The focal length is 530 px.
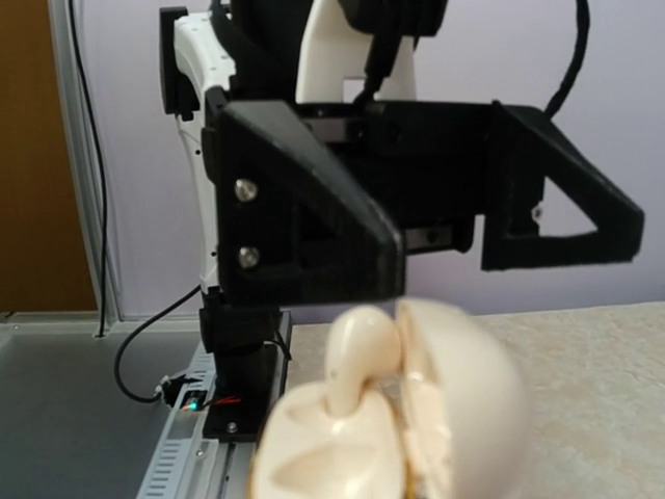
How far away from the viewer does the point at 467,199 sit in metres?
0.21

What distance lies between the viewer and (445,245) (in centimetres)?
22.6

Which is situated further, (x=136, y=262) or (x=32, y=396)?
(x=136, y=262)

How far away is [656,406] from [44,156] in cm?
92.5

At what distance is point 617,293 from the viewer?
855 mm

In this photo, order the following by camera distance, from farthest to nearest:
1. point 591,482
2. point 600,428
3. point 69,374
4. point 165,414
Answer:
point 69,374 > point 165,414 > point 600,428 > point 591,482

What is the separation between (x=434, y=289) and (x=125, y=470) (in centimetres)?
53.2

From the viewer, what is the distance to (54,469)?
51.0cm

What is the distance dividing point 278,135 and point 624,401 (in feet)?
1.98

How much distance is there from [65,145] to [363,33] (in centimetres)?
72.2

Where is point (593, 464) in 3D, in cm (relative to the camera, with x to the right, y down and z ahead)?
(27.0, 21.7, 48.2)

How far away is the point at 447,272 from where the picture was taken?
0.83 metres

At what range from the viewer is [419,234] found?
0.711ft

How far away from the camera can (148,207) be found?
0.79 meters

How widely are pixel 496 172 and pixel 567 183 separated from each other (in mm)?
38

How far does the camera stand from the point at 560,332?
2.432 feet

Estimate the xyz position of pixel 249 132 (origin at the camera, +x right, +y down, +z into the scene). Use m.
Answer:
(-0.022, -0.033, 0.148)

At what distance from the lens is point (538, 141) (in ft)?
0.56

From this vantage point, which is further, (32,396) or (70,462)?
(32,396)

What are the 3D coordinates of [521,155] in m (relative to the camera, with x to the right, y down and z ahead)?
(0.069, -0.034, 0.182)

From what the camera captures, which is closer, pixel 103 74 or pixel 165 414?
pixel 165 414

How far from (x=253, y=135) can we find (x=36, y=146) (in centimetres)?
76.6

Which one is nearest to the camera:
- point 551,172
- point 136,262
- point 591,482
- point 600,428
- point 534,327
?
point 551,172
